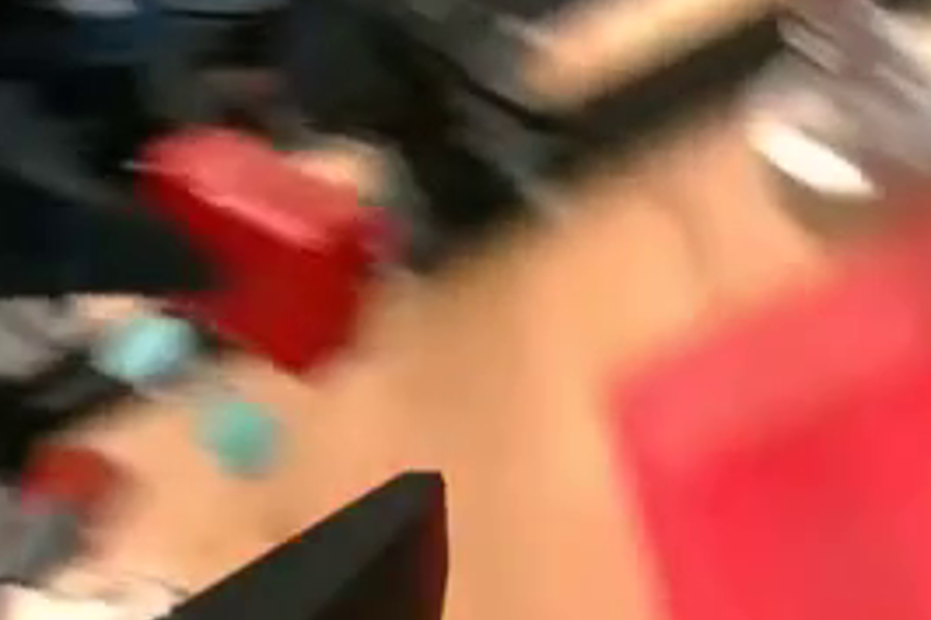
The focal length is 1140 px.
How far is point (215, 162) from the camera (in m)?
0.308
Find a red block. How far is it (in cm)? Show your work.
Position in the image: (292, 232)
Endpoints: (141, 185), (363, 304)
Apparent span = sqrt((363 - 141)^2 + (304 - 185)^2) = 252 px
Physical span ≈ 6.8 cm
Depth = focal length * physical span / apparent span = 1140 * 6.8 / 252 = 30.8 cm
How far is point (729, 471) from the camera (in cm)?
52.7
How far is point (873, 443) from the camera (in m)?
0.505
